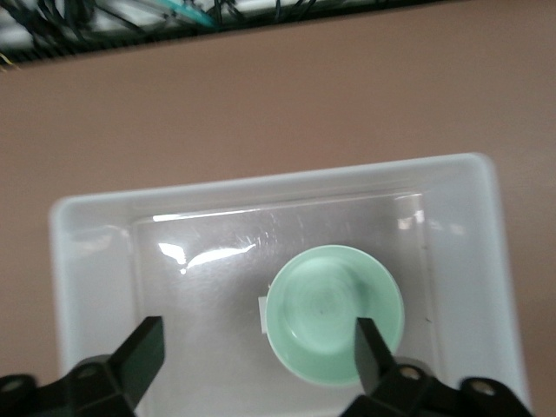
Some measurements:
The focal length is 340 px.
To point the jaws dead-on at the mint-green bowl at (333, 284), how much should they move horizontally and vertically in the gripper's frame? Right by 6.2 centimetres, down by 2.5 centimetres
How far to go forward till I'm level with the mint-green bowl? Around 17.0 centimetres
